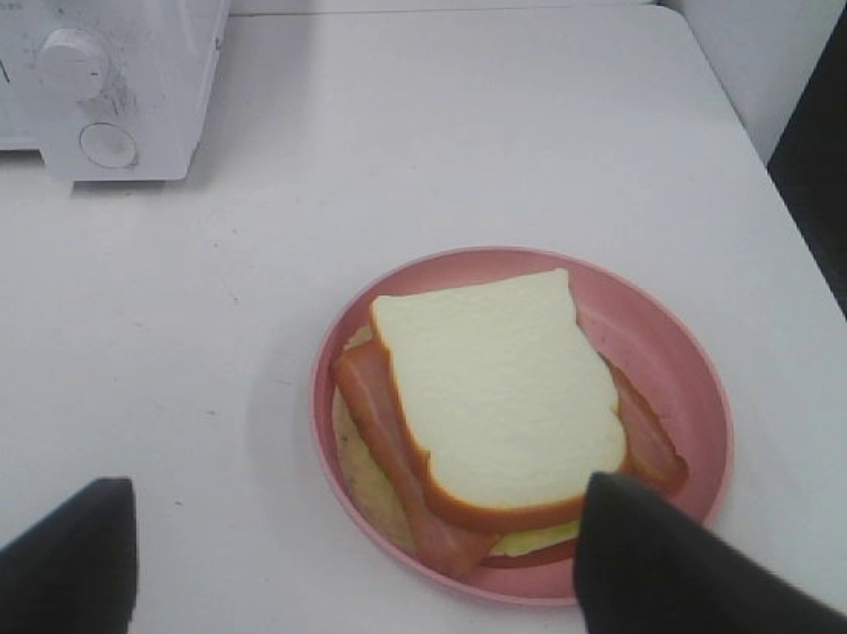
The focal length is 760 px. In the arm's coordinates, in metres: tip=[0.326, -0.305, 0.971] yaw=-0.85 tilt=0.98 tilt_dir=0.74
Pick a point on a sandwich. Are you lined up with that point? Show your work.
Sandwich: at (495, 391)
Where the gripper would land if lowered straight down: below the image
Error right in the image ≈ 0.067 m
Error up in the image ≈ 0.143 m
Image right, in the arm's axes = (cos(yaw), sin(yaw)) = (cos(-0.85), sin(-0.85)) = (0.660, -0.751)
Image up, in the arm's axes = (-sin(yaw), cos(yaw)) = (0.751, 0.660)
Move = error right * image right + error up * image up = 0.067 * (0.660, -0.751) + 0.143 * (0.751, 0.660) = (0.152, 0.044) m
Goal = tip + move = (0.326, -0.305) + (0.152, 0.044) = (0.478, -0.261) m
Length of the move = sqrt(0.152^2 + 0.044^2) = 0.158 m
Lined up (within 0.02 m)? 0.158 >= 0.02, so no
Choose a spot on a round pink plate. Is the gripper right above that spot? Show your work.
Round pink plate: at (679, 362)
Where the gripper would land if lowered straight down: below the image
Error right in the image ≈ 0.174 m
Error up in the image ≈ 0.178 m
Image right, in the arm's axes = (cos(yaw), sin(yaw)) = (cos(-0.85), sin(-0.85)) = (0.660, -0.751)
Image up, in the arm's axes = (-sin(yaw), cos(yaw)) = (0.751, 0.660)
Move = error right * image right + error up * image up = 0.174 * (0.660, -0.751) + 0.178 * (0.751, 0.660) = (0.249, -0.013) m
Goal = tip + move = (0.326, -0.305) + (0.249, -0.013) = (0.575, -0.318) m
Length of the move = sqrt(0.249^2 + (-0.013)^2) = 0.249 m
Lined up (within 0.02 m)? 0.249 >= 0.02, so no
